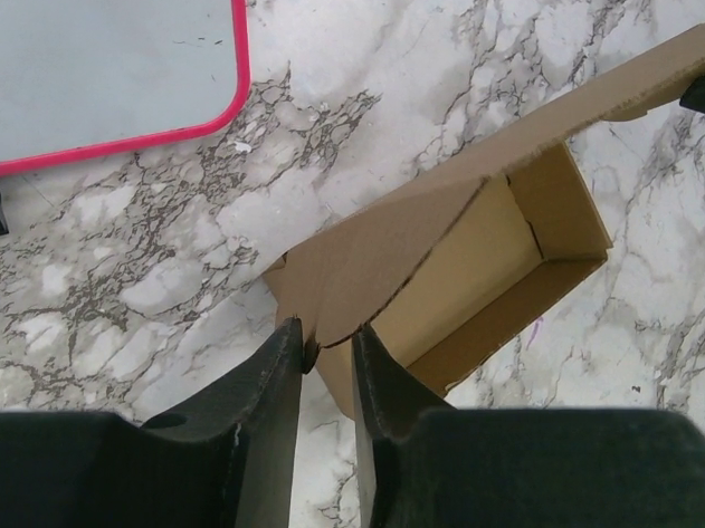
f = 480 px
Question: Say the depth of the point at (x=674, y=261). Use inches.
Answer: 15 in, roughly.

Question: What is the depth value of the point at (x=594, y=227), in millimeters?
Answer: It's about 292 mm away.

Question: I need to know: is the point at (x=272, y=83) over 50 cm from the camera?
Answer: Nope

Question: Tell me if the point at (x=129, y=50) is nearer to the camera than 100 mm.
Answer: Nope

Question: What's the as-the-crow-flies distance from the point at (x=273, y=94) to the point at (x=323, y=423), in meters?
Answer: The distance is about 0.18 m.

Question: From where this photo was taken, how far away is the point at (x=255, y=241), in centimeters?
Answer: I'd say 26 cm.

